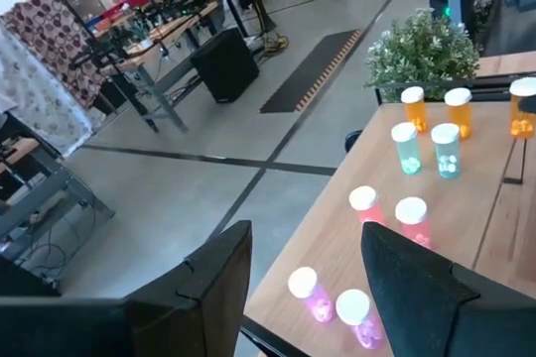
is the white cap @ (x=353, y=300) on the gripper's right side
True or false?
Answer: true
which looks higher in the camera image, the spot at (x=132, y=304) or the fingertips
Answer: The fingertips are higher in the camera image.
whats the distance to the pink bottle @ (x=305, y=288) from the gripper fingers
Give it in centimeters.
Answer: The straight-line distance between the gripper tips and the pink bottle @ (x=305, y=288) is 17.7 cm.
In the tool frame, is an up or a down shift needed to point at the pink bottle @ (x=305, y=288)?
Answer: In the gripper's own frame, pointing straight at the pink bottle @ (x=305, y=288) requires the gripper to move down.
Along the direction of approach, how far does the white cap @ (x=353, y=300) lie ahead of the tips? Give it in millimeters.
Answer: The axial distance from the jaws to the white cap @ (x=353, y=300) is 105 mm.
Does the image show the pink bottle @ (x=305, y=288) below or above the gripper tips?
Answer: The pink bottle @ (x=305, y=288) appears below the gripper tips in the image.
